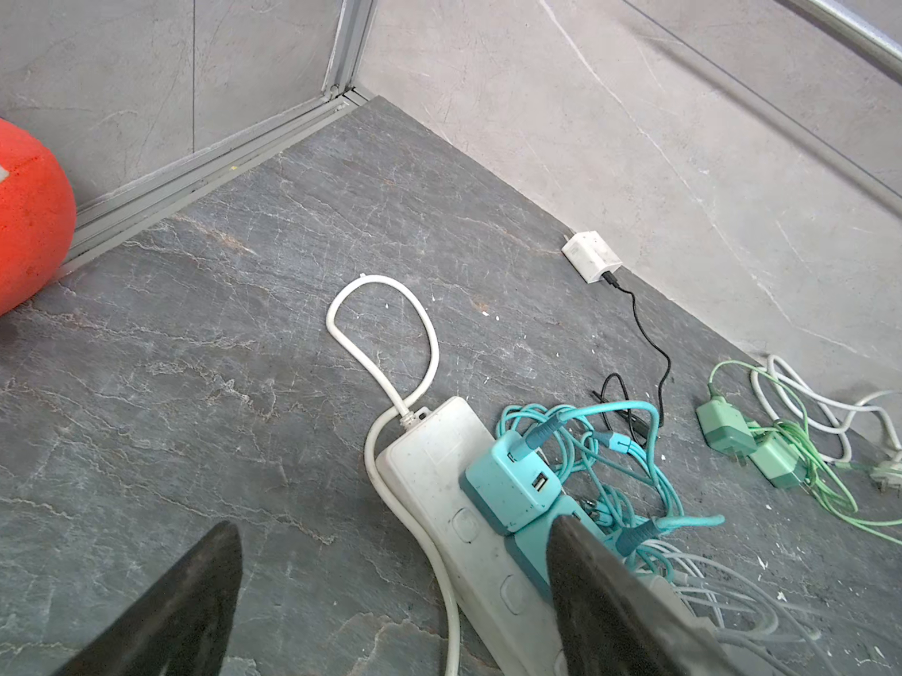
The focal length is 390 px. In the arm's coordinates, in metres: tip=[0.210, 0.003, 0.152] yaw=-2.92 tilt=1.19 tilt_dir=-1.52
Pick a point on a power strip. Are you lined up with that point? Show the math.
Power strip: pixel (433, 471)
Where the gripper would land, going straight down: (283, 611)
Error right in the image ≈ 0.073 m
Error up in the image ≈ 0.066 m
Image right, in the arm's axes = (cos(yaw), sin(yaw)) = (cos(-2.92), sin(-2.92)) = (-0.976, -0.220)
Image up, in the arm's axes = (-sin(yaw), cos(yaw)) = (0.220, -0.976)
Move = error right × image right + error up × image up = 0.073 × (-0.976, -0.220) + 0.066 × (0.220, -0.976) = (-0.057, -0.080) m
Goal = tip + move = (0.210, 0.003) + (-0.057, -0.080) = (0.153, -0.077) m
Length of the move = √((-0.057)² + (-0.080)²) = 0.098 m
Lined up (within 0.02 m)? 0.098 ≥ 0.02, so no
